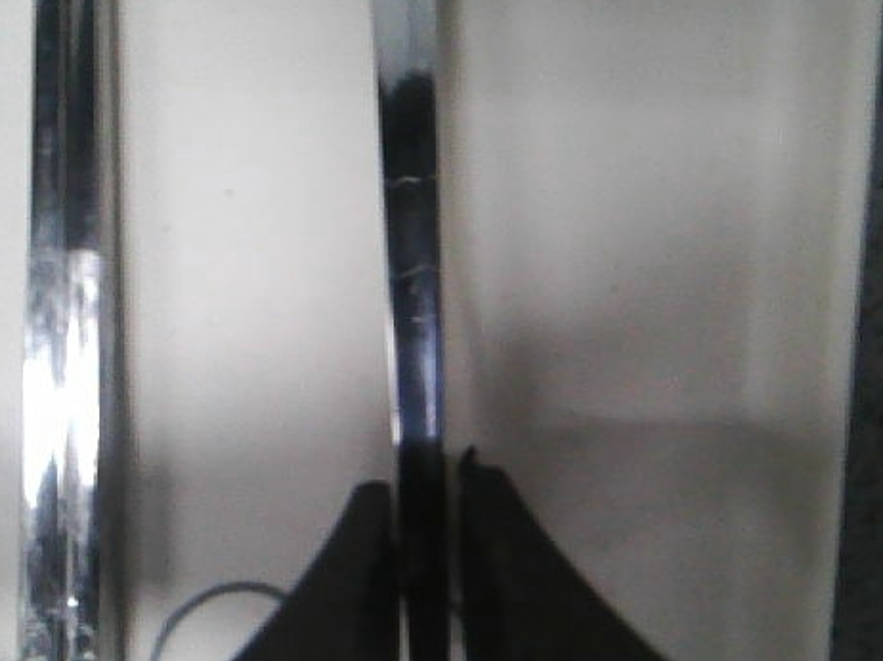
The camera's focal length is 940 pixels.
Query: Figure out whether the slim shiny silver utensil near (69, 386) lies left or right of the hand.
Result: Left
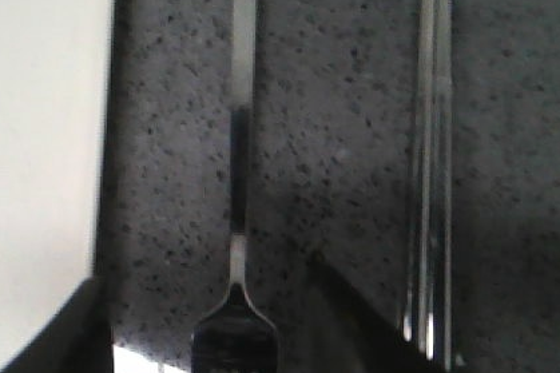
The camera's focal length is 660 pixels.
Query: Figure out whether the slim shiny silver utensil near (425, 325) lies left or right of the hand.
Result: Right
